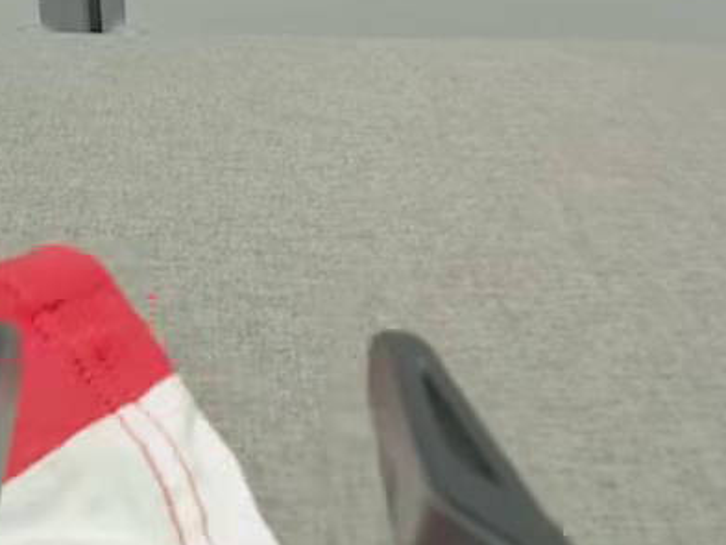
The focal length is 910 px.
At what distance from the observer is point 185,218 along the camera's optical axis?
9.64 inches

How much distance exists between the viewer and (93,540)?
0.444ft

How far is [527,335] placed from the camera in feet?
0.733

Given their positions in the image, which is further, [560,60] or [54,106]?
[560,60]

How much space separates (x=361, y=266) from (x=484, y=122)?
0.332ft

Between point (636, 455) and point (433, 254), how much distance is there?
0.075 meters

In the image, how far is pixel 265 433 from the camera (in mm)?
186

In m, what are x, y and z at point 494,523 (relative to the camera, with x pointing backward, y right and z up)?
(-0.080, 0.011, -0.022)

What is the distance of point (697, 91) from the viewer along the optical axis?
1.176 feet

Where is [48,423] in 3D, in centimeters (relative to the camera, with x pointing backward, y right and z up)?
(-15.2, -5.5, -2.7)

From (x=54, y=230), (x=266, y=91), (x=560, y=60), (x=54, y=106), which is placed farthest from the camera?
(x=560, y=60)

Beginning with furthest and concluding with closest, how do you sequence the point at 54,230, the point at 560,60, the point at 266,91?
the point at 560,60, the point at 266,91, the point at 54,230

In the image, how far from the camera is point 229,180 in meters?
0.264

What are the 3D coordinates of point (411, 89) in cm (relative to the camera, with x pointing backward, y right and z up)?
(-33.7, 1.6, 6.6)

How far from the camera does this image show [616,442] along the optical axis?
19.9 centimetres

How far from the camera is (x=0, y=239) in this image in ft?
0.745

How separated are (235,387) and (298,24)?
0.506 meters

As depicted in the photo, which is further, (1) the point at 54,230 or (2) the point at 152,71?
(2) the point at 152,71

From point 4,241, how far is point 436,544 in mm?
177

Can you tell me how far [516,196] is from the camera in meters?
0.275

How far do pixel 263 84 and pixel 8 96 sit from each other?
9.0 centimetres

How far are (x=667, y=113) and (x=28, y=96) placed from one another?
0.727 feet
